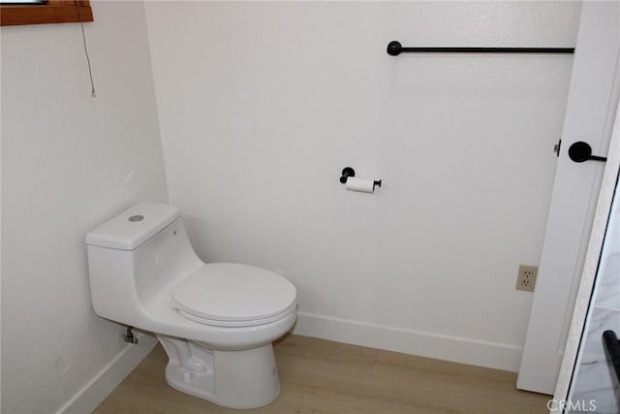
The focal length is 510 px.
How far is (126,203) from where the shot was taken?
208 cm

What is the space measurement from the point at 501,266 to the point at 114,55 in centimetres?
172

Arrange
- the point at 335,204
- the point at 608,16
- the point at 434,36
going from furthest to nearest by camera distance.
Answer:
the point at 335,204, the point at 434,36, the point at 608,16

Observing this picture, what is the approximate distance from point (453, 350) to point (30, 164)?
1.80 meters

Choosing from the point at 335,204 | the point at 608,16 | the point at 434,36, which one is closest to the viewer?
the point at 608,16

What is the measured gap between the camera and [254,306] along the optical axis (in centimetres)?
185

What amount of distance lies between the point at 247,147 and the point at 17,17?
0.96 m

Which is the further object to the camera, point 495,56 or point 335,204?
point 335,204

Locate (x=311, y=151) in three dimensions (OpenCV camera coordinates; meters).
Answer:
(0.01, -0.23, 2.11)

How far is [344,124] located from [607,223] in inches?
51.1

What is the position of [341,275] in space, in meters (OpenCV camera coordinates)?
(0.14, 0.31, 2.27)

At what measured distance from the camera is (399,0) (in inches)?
71.4

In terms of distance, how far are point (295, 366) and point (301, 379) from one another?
0.30 feet

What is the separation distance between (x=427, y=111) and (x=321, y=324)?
110 centimetres

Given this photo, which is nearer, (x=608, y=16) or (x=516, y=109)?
(x=608, y=16)

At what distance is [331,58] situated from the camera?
76.7 inches

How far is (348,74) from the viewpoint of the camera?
1950 millimetres

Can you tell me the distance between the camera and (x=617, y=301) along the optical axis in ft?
2.79

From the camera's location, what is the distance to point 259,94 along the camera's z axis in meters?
2.08

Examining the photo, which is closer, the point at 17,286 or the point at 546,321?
the point at 17,286

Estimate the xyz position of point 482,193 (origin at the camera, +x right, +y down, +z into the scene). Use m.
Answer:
(0.67, -0.05, 1.96)

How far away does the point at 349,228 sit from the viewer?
2.18 metres

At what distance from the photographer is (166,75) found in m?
2.17
